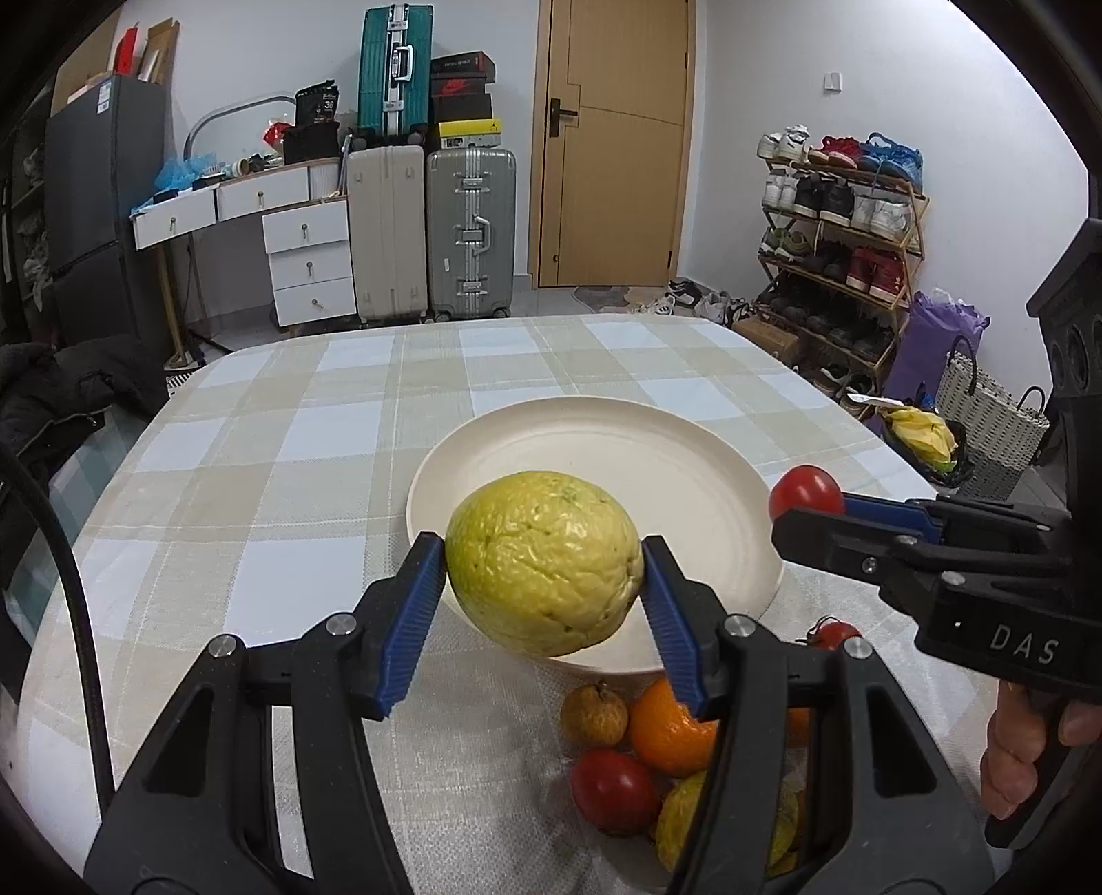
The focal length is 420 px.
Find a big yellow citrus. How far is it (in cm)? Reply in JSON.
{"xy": [545, 561], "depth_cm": 9.5}
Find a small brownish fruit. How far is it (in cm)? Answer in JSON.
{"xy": [594, 717], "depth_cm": 14.6}
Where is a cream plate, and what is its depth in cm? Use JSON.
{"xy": [689, 440], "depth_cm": 31.8}
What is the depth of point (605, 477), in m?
0.30
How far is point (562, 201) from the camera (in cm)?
226.7
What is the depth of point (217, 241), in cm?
158.8
